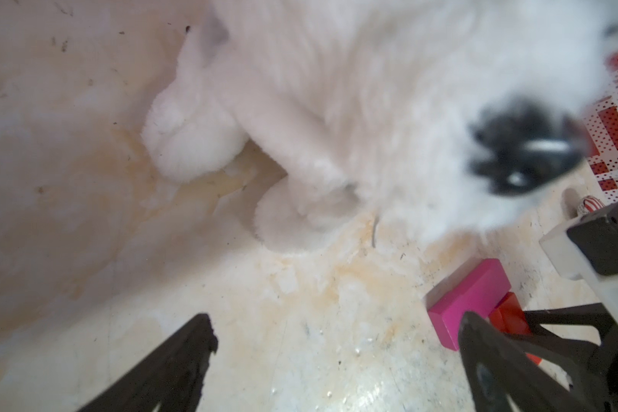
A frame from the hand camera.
Tell me the sideways distance I'd have to cover to line up with the pink block at <483, 287>. Report lengths in centimetres.
Right 13.3 centimeters

Where does the plush dog at <410, 75> sit, left or right, with respect to the gripper?
Right

how far in front of the tool tip is the pink block at <483, 287>, along the approach
Report lengths in centimetres.
About 10.0 centimeters

